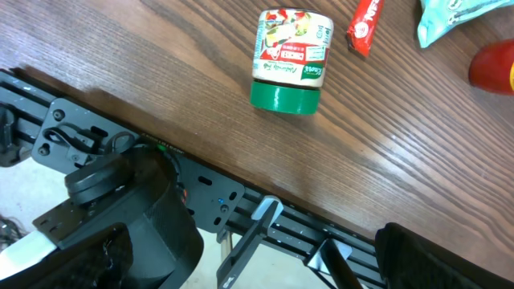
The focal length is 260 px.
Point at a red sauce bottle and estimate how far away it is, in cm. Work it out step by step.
Pixel: (491, 67)
Endpoints: (491, 44), (491, 91)
Apparent span = 91 - 44 = 47 px
Actual span ~ 5.4 cm
Depth = focal length * actual span / apparent span = 260 * 5.4 / 47 = 29.9 cm
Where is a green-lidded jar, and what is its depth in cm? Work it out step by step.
Pixel: (295, 30)
Endpoints: (254, 54), (325, 65)
Apparent span = sqrt((325 - 254)**2 + (65 - 54)**2) = 72 px
Actual span ~ 6.2 cm
Depth = focal length * actual span / apparent span = 260 * 6.2 / 72 = 22.4 cm
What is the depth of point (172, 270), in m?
0.14
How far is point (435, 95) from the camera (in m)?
0.32
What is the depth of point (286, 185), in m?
0.32
